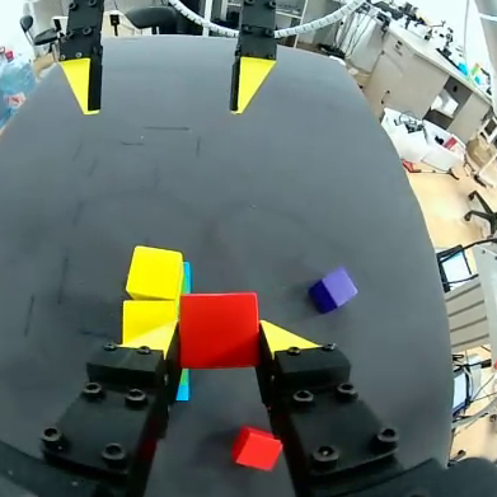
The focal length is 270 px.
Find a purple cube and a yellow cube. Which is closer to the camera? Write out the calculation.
Purple cube: at (334, 290), depth ≈ 22.2 cm
Yellow cube: at (156, 268), depth ≈ 15.8 cm
Compare the depths: 15.8 < 22.2
Closer to the camera: yellow cube
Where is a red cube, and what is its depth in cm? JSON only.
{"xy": [219, 322], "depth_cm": 10.1}
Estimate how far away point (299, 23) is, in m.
1.99
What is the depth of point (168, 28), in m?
1.34
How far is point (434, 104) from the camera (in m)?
1.44
